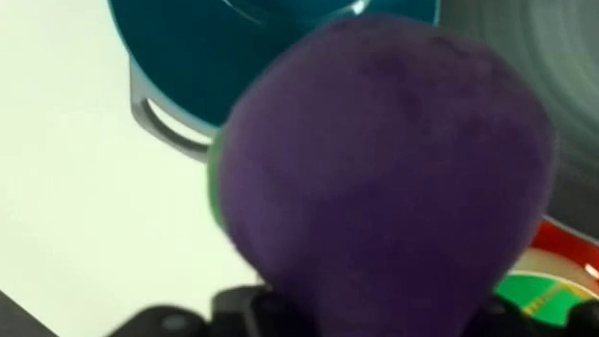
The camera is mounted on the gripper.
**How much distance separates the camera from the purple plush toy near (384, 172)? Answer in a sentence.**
From the lens, the purple plush toy near (384, 172) is about 0.121 m away.

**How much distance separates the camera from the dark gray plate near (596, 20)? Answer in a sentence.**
From the lens, the dark gray plate near (596, 20) is about 0.309 m away.

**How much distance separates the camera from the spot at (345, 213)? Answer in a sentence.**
From the lens, the spot at (345, 213) is about 0.122 m away.

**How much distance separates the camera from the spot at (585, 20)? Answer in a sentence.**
From the lens, the spot at (585, 20) is about 0.310 m away.

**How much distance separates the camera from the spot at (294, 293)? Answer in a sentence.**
From the lens, the spot at (294, 293) is about 0.129 m away.

